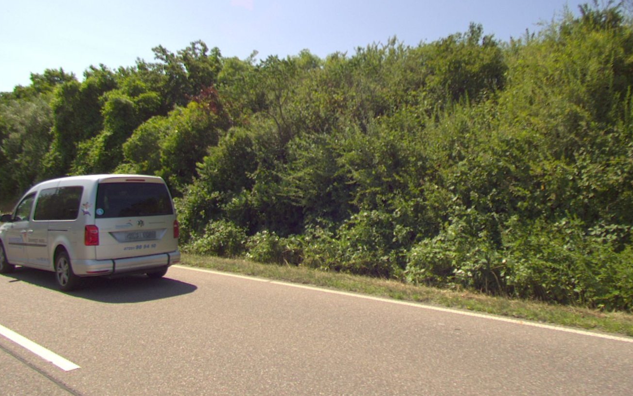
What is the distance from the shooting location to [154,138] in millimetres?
18804

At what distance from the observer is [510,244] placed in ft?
28.9

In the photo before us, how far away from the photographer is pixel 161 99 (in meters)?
26.5

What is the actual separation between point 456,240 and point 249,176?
23.7 feet

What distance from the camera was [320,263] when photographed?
34.9 feet

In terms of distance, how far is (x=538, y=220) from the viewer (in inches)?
354

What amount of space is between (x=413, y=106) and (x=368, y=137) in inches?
53.4

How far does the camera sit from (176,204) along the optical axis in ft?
21.1

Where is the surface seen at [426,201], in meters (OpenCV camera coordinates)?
(2.41, 0.08, 10.55)

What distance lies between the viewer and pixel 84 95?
2542 cm

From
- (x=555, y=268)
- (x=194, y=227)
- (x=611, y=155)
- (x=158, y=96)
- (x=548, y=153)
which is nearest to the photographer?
(x=194, y=227)

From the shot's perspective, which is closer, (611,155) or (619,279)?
(619,279)

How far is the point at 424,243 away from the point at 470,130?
2851mm

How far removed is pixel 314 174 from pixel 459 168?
3.69 metres

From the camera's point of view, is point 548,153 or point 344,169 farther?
point 344,169

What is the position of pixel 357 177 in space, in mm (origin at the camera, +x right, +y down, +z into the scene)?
(960, -452, 11226)

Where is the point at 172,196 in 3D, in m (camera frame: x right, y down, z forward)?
(-1.85, -0.01, 6.28)

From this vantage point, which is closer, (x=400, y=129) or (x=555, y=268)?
(x=555, y=268)

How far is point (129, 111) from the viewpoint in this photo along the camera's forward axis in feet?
81.9

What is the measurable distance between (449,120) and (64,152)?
22.0 m

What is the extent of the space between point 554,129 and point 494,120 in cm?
191

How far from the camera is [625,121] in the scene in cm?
865

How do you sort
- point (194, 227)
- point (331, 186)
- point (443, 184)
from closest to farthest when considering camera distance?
point (194, 227)
point (443, 184)
point (331, 186)
